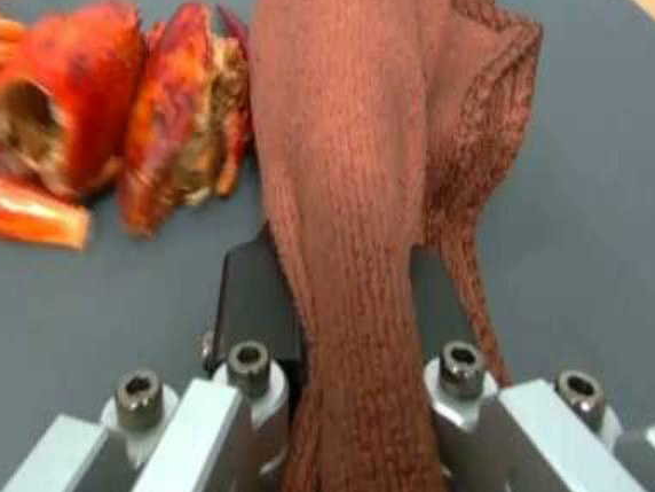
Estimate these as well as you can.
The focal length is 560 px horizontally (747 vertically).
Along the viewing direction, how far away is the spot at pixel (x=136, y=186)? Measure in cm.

14.2 cm

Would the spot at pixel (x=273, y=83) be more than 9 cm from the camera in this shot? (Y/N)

Y

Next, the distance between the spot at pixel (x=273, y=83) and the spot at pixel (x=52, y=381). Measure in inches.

3.0 in

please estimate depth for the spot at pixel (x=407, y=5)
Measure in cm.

12.6 cm

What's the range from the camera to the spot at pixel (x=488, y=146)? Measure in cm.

15.0 cm

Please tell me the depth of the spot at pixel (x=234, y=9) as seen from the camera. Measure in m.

0.206 m

